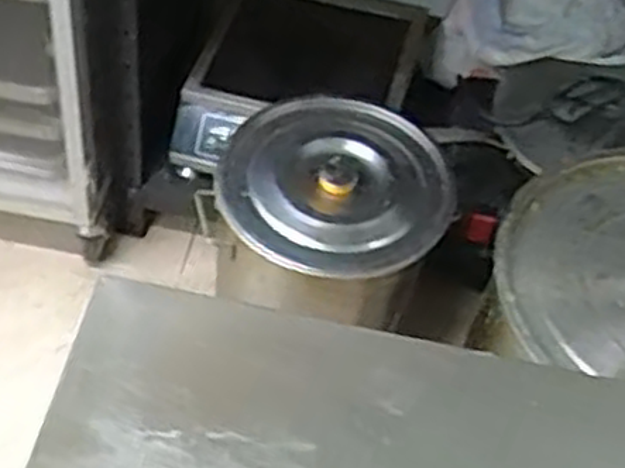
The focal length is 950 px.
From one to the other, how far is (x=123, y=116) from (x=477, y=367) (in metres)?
1.069

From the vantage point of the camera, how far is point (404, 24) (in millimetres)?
1692

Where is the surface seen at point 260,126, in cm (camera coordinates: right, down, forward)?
(-7.5, -15.2, 134.2)

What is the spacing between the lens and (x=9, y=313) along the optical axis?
5.179 feet

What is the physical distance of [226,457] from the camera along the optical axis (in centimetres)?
51.7

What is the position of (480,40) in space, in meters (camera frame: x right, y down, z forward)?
(0.281, -0.327, 1.630)

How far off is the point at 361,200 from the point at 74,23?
457 millimetres

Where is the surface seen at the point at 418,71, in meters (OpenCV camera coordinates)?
(0.191, -0.297, 1.759)

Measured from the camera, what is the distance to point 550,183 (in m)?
1.273

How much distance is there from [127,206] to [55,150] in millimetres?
191

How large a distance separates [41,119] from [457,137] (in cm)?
64.2

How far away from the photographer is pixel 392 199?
1.279 metres

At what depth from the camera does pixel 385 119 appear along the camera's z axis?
53.98 inches

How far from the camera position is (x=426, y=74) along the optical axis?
1750 millimetres

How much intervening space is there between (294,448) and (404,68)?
127.6cm

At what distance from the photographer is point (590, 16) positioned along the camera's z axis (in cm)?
157.7

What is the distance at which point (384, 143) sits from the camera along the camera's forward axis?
1.357 meters
